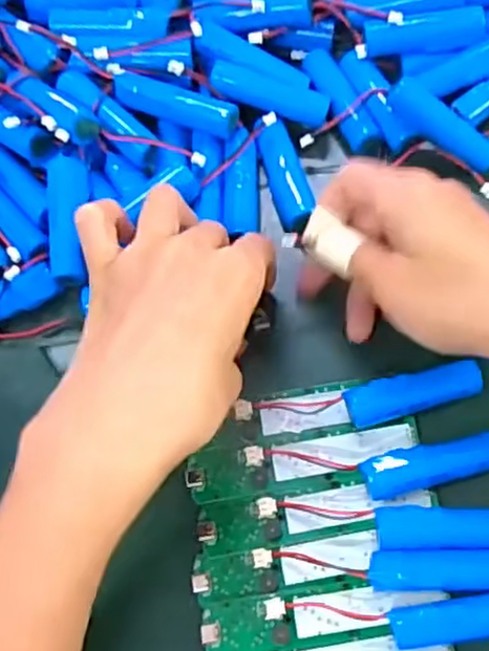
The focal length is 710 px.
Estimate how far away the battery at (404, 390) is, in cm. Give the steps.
Endpoints: (347, 409), (482, 377)
Actual size ≈ 6.9 cm
Size in the image = √((482 - 347)² + (409 - 377)²) = 139 px
Distance = focal length × actual size / size in the image = 710 × 6.9 / 139 = 35.2 cm
